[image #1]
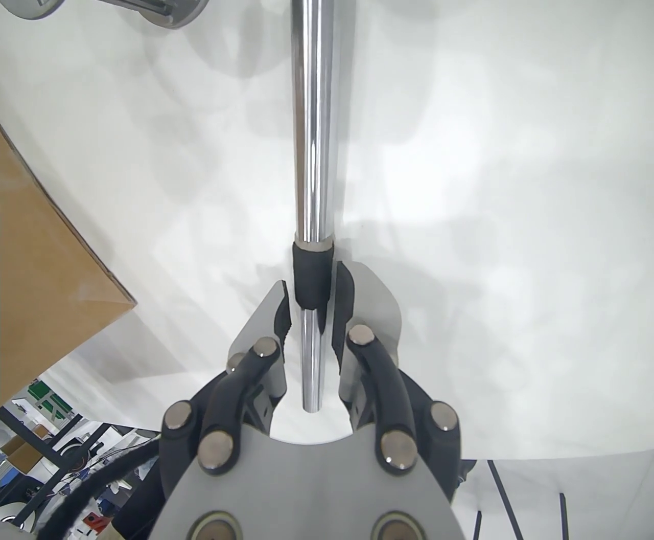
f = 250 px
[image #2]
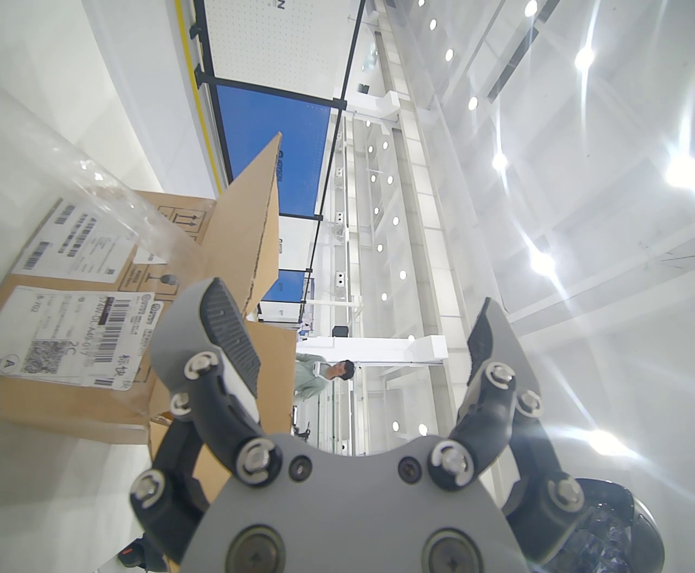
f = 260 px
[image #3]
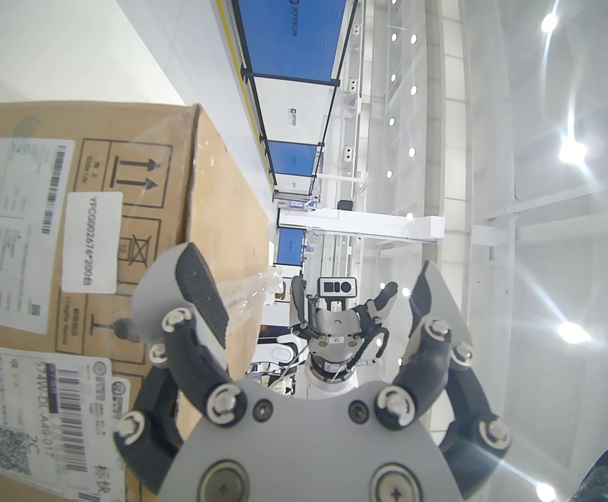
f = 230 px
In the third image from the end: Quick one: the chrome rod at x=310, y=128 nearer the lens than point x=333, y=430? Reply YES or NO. YES
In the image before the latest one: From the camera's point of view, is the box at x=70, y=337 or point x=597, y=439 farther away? Of point x=597, y=439 and the box at x=70, y=337, the one with the larger depth is point x=597, y=439.
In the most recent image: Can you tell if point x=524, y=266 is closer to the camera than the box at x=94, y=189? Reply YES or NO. NO
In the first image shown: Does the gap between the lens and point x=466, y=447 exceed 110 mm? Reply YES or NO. YES
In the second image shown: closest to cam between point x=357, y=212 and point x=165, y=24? Between point x=165, y=24 and point x=357, y=212, the nearer to the camera turns out to be point x=165, y=24.
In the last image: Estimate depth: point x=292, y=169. As far as I can tell, point x=292, y=169 is 4906 mm from the camera.
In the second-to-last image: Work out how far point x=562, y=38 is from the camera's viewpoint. The depth at point x=562, y=38 is 3650 mm.
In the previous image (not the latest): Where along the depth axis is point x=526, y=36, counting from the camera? The depth of point x=526, y=36 is 4272 mm.
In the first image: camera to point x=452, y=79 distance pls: The distance between the lens and point x=452, y=79 is 78 mm.
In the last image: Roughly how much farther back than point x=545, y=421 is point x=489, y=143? Relative to the camera, point x=489, y=143 is deeper than point x=545, y=421 by 1300 mm.
